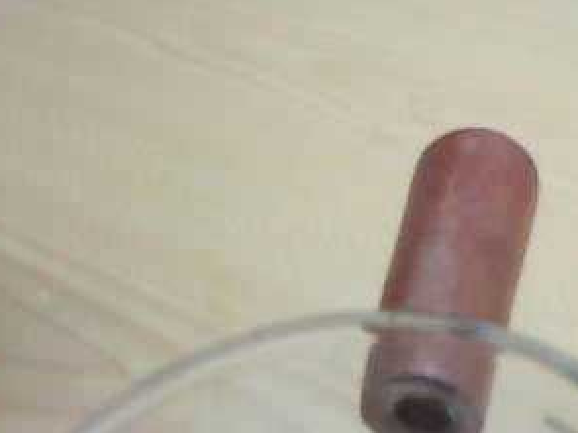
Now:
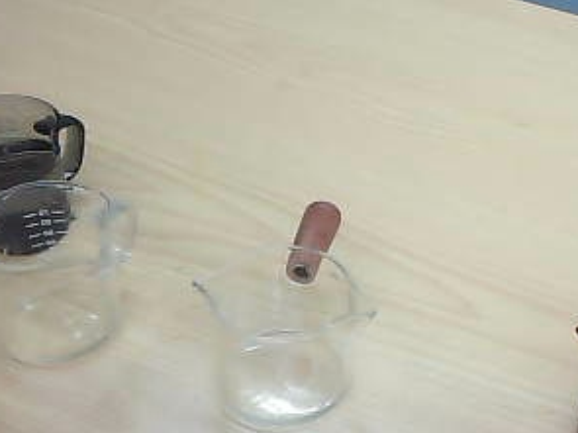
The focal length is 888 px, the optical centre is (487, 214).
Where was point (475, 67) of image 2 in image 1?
out of view
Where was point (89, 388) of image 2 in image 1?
out of view
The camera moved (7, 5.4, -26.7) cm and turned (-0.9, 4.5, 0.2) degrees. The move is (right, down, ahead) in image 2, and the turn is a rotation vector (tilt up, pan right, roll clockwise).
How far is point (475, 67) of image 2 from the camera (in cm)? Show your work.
Match in image 1: out of view, so can't triangulate
Depth ≈ 66.6 cm
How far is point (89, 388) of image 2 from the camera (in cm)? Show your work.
Match in image 1: out of view, so can't triangulate
Depth ≈ 39.4 cm
